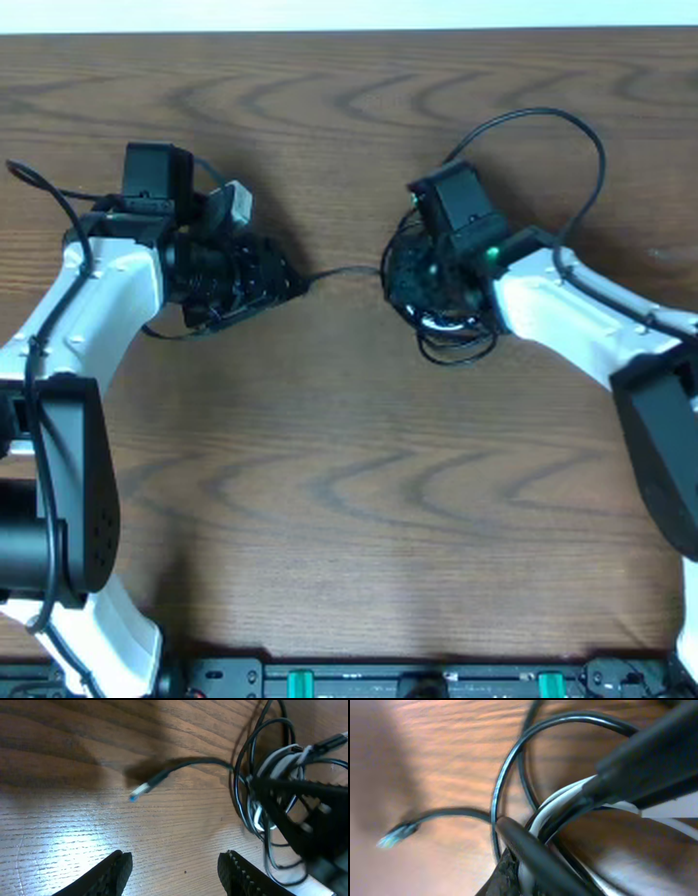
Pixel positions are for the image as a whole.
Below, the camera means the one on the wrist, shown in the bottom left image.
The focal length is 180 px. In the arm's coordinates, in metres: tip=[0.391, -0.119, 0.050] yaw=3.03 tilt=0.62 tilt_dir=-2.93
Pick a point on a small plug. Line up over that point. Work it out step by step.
Small plug: pixel (140, 791)
Where the gripper would land: (132, 823)
Offset right in the image ≈ 0.007 m
Offset up in the image ≈ 0.026 m
Image right, in the arm's axes = (cos(yaw), sin(yaw)) = (cos(3.03), sin(3.03)) = (-0.994, 0.111)
Image up, in the arm's axes = (-sin(yaw), cos(yaw)) = (-0.111, -0.994)
Move = offset right × image right + offset up × image up = 0.007 × (-0.994, 0.111) + 0.026 × (-0.111, -0.994) = (-0.010, -0.025) m
Goal = tip + move = (0.391, -0.119) + (-0.010, -0.025) = (0.381, -0.144) m
Distance to move = √((-0.010)² + (-0.025)²) = 0.027 m
Already lined up (within 0.02 m)? 0.027 ≥ 0.02, so no
